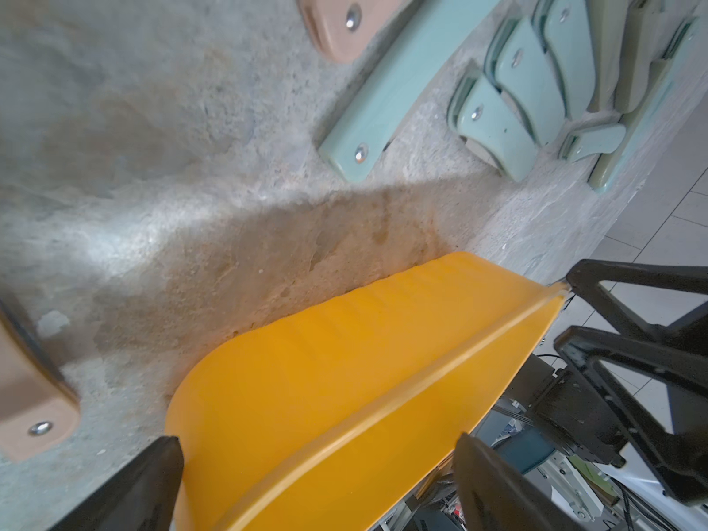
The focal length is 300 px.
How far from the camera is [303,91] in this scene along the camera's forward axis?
9.4cm

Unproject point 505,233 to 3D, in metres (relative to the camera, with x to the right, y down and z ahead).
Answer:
(0.122, -0.023, 0.262)

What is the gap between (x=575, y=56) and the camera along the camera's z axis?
17.0 centimetres

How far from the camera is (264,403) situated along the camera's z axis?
95mm

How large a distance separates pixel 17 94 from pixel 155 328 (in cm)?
6.9

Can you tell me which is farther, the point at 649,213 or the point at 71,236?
the point at 649,213

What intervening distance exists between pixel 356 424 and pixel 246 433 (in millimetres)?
34

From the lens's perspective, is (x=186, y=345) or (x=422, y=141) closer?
(x=186, y=345)

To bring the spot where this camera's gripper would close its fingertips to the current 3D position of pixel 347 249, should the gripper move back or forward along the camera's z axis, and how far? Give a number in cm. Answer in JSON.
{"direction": "forward", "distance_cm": 5.1}

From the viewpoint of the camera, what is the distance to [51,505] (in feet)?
0.338

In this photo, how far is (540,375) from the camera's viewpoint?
1.337 ft

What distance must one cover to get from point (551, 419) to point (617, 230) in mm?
364

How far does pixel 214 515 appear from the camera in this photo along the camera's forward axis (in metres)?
0.072

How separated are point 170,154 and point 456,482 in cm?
12.5

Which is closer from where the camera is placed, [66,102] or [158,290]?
[66,102]

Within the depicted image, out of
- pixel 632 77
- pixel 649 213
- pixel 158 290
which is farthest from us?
pixel 649 213

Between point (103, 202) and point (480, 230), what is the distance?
0.728ft

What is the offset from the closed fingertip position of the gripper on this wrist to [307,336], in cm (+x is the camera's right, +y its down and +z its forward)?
(-1.0, -2.5, 3.2)

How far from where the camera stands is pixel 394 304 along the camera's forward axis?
0.150m

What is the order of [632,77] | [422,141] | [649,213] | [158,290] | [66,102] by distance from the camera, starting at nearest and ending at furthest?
[66,102] < [158,290] < [422,141] < [632,77] < [649,213]

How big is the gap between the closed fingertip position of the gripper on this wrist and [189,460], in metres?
0.043

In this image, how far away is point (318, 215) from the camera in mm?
122

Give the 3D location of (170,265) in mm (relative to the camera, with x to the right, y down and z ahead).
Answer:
(-60, 0, 91)

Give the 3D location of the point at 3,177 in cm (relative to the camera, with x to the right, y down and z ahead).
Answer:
(-7.7, -1.8, 5.7)

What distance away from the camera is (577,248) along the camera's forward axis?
46.6 cm

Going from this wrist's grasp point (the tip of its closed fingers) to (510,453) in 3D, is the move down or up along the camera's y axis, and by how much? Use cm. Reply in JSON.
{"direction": "down", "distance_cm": 39.0}
